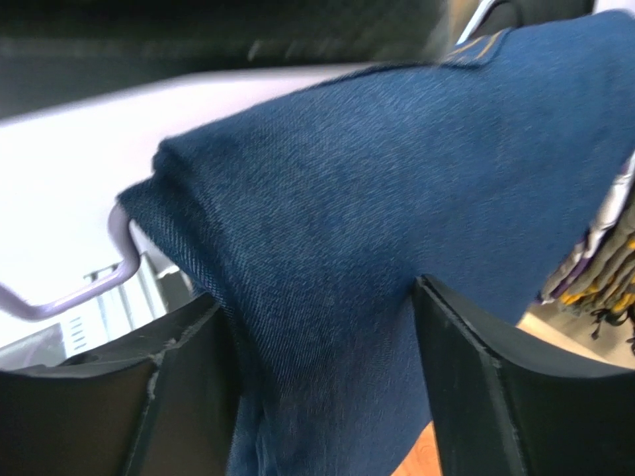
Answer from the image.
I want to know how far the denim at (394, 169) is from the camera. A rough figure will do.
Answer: 13 cm
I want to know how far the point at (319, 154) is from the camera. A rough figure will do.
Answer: 12 cm
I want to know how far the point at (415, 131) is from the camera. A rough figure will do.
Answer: 13 cm
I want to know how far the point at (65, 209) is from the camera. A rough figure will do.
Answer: 55 cm
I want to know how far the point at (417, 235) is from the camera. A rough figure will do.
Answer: 14 cm
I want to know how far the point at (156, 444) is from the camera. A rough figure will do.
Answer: 7 cm
